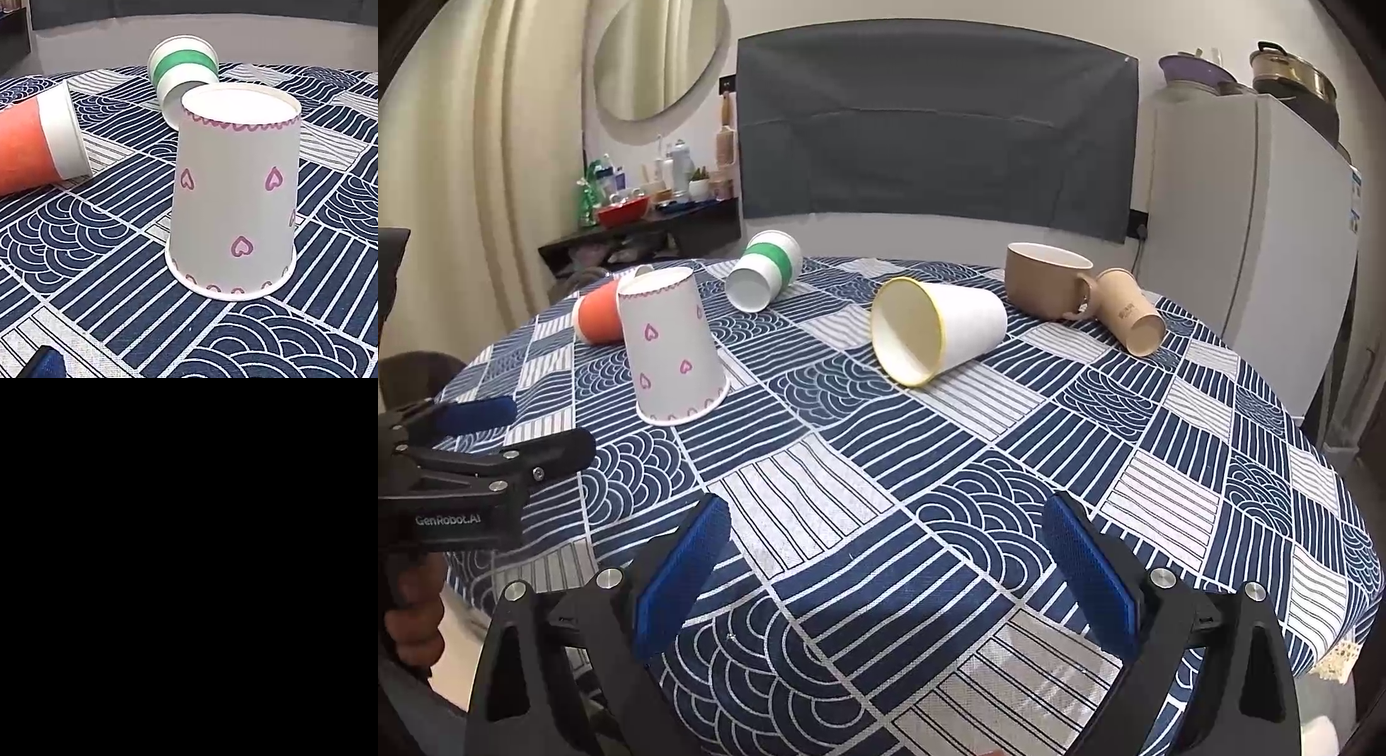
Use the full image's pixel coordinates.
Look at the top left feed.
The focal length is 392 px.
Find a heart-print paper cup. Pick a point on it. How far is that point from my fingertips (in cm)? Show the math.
Where the fingertips would meet: at (218, 341), depth ≈ 13.1 cm
Heart-print paper cup: at (234, 202), depth ≈ 16.5 cm
Ahead = object depth - fingertip depth = 16.5 - 13.1 = 3.4 cm
Right of the fingertips ≈ 0.7 cm
Down from the fingertips ≈ -5.1 cm
Straight-line distance = √(ahead² + right² + down²) = √(3.4² + 0.7² + (-5.1)²) = 6.2 cm
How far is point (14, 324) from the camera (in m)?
0.17
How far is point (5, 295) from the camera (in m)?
0.19
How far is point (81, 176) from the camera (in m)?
0.28
